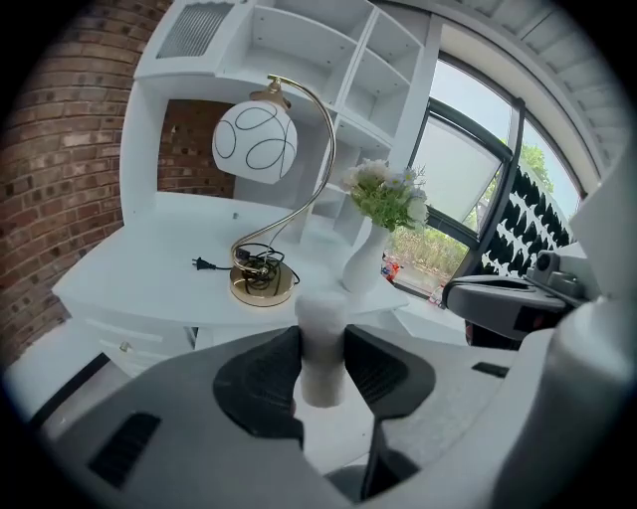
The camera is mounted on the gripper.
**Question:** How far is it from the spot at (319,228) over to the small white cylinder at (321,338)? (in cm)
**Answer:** About 77.9 cm

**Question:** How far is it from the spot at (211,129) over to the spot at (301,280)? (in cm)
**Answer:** About 106.1 cm

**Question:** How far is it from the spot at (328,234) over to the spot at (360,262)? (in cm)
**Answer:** About 44.7 cm

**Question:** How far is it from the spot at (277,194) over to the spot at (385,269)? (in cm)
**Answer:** About 102.9 cm

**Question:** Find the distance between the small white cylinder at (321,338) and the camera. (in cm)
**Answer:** About 9.0 cm

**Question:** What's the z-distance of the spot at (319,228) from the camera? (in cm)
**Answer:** About 84.2 cm

